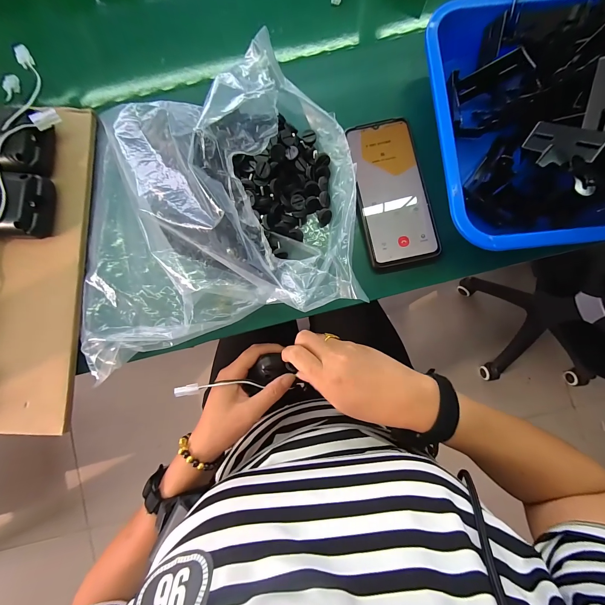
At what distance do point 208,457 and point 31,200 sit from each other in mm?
318

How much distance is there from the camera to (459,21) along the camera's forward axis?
1.029 feet

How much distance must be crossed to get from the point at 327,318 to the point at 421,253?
9.97 inches

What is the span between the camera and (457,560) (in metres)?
0.173

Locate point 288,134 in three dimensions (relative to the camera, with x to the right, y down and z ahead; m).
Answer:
(-0.015, -0.181, 0.308)

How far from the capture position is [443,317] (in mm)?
1065

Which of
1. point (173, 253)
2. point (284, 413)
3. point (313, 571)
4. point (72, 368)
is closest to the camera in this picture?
point (313, 571)

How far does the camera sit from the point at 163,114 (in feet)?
0.985

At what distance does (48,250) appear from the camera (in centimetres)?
30.7

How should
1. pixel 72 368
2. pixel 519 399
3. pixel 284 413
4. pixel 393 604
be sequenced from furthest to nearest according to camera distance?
pixel 519 399
pixel 284 413
pixel 72 368
pixel 393 604

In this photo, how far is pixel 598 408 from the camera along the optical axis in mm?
1006

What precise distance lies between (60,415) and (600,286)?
0.857m

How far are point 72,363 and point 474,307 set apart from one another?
1140 mm

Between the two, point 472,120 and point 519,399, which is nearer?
point 472,120

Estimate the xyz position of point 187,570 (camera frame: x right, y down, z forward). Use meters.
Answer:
(-0.077, 0.180, 0.192)

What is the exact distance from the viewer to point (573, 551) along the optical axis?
0.206 meters

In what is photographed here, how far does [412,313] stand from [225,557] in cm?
100.3

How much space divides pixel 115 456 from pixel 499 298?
5.283 ft

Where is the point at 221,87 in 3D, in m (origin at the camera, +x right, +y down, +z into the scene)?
(-0.065, -0.171, 0.228)

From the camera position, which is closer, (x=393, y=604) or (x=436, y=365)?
(x=393, y=604)

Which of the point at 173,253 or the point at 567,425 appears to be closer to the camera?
the point at 173,253

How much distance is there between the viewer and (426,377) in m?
0.279

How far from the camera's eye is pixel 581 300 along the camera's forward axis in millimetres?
569
